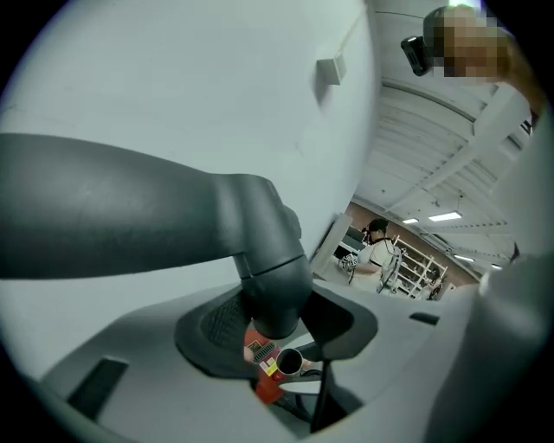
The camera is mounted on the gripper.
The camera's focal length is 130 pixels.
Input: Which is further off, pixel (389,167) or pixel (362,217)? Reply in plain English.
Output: Between pixel (389,167) and pixel (362,217), the more distant from the lens is pixel (362,217).
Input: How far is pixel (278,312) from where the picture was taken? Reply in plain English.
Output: From the look of it, pixel (278,312) is 9.0 centimeters from the camera.
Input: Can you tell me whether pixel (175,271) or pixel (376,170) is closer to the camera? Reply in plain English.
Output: Out of pixel (175,271) and pixel (376,170), closest to the camera is pixel (175,271).
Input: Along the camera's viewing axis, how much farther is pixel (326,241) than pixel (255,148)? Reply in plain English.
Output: The difference in camera distance, pixel (326,241) minus pixel (255,148), is 94.1 centimeters.
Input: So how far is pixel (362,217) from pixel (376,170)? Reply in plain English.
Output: Pixel (362,217) and pixel (376,170) are 279.1 centimeters apart.
